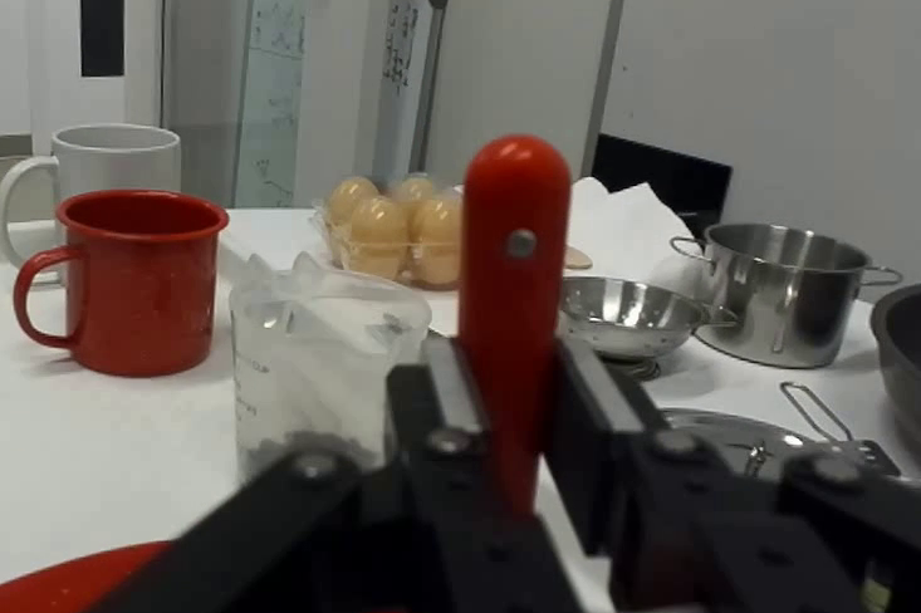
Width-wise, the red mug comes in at 0.096 m.
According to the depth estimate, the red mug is 0.449 m from the camera.
